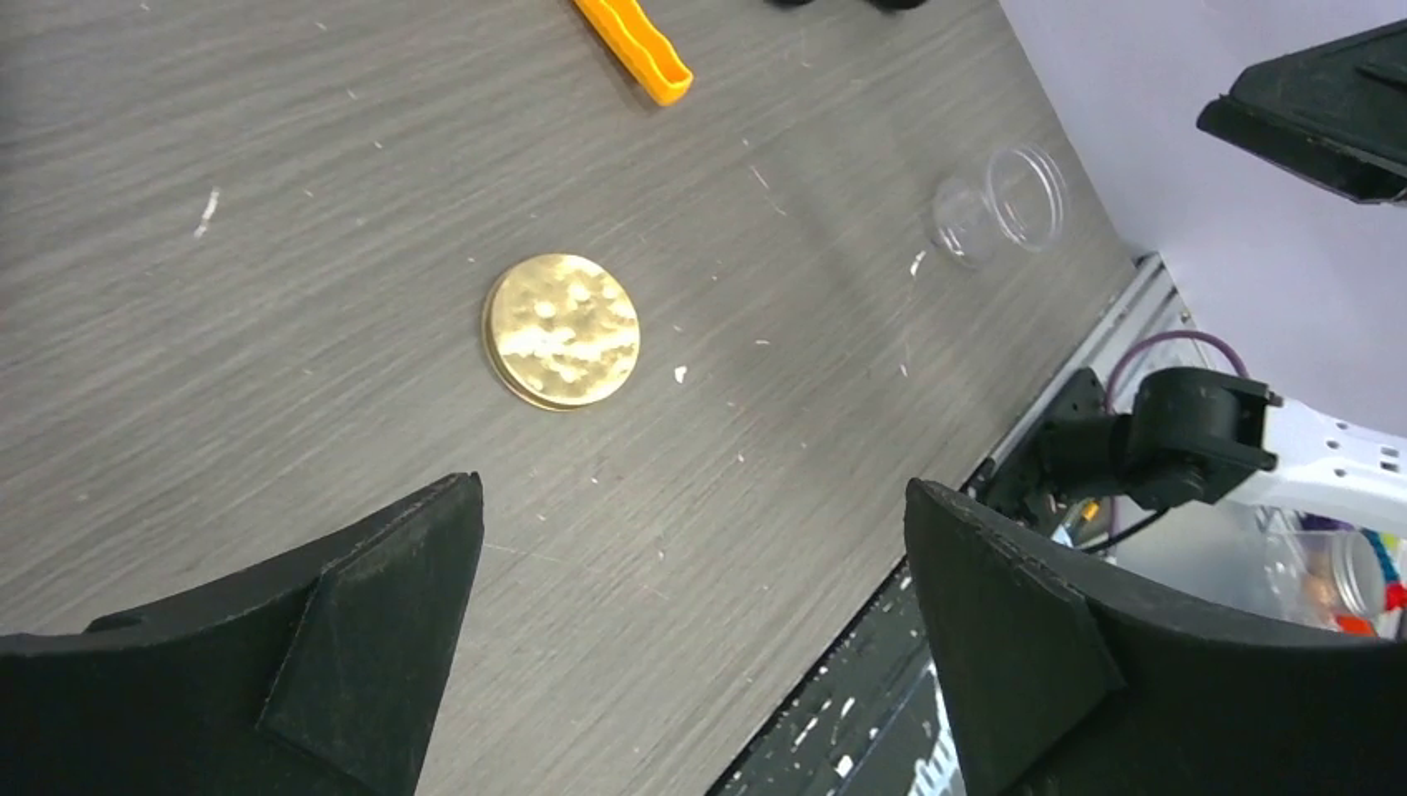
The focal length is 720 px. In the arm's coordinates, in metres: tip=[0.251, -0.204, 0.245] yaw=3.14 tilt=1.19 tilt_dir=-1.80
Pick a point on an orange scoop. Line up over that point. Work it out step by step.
Orange scoop: at (637, 42)
Where the gripper would land: (459, 545)
Error right in the image ≈ 0.069 m
Error up in the image ≈ 0.286 m
Image right, in the arm's axes = (cos(yaw), sin(yaw)) = (cos(3.14), sin(3.14)) = (-1.000, 0.002)
Image up, in the arm's axes = (-sin(yaw), cos(yaw)) = (-0.002, -1.000)
Move = error right * image right + error up * image up = 0.069 * (-1.000, 0.002) + 0.286 * (-0.002, -1.000) = (-0.070, -0.286) m
Goal = tip + move = (0.251, -0.204) + (-0.070, -0.286) = (0.181, -0.490) m
Length of the move = sqrt((-0.070)^2 + (-0.286)^2) = 0.294 m
Already lined up (within 0.02 m)? 0.294 >= 0.02, so no
